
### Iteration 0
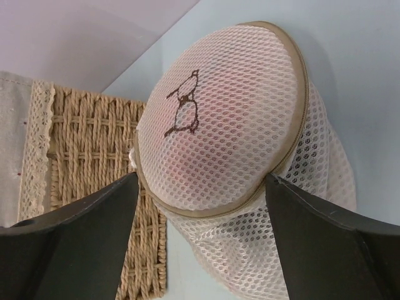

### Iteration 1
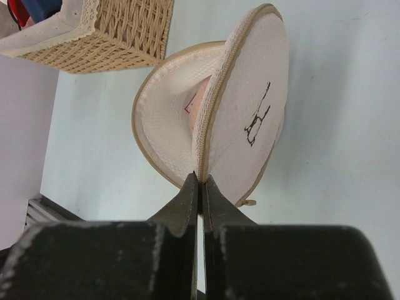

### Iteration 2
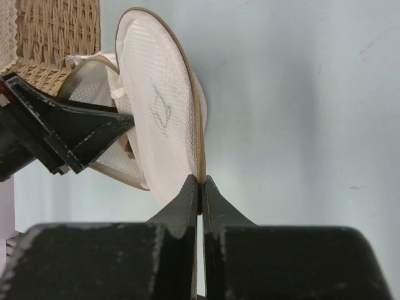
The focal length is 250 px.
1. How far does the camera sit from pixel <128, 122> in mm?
280 millimetres.
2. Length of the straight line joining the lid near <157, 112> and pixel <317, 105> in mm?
184 millimetres.
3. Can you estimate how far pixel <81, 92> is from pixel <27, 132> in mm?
90 millimetres.
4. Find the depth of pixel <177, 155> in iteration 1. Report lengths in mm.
272 millimetres.
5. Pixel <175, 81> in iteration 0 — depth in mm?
193 millimetres.
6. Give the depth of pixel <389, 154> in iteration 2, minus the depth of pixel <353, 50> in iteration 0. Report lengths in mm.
67 millimetres.
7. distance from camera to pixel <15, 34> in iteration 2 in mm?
351 millimetres.
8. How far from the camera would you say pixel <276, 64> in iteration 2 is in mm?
290 millimetres.
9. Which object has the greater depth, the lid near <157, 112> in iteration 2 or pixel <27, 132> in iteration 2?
Pixel <27, 132> in iteration 2.
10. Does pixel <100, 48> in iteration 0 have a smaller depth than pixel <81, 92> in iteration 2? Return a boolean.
False
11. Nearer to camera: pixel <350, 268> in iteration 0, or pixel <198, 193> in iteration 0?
Pixel <350, 268> in iteration 0.
